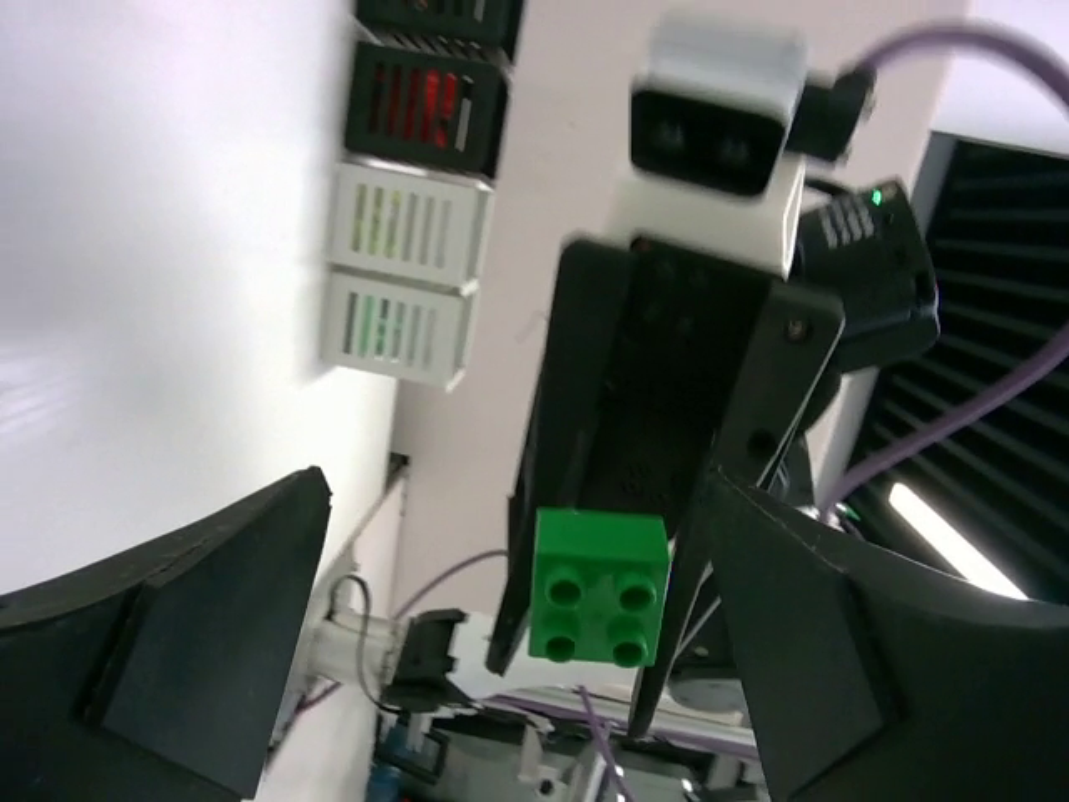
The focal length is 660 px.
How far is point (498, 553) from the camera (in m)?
0.921
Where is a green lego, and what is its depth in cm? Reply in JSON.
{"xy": [603, 563], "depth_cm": 15.2}
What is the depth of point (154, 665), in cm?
8.3
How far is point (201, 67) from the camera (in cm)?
30.1
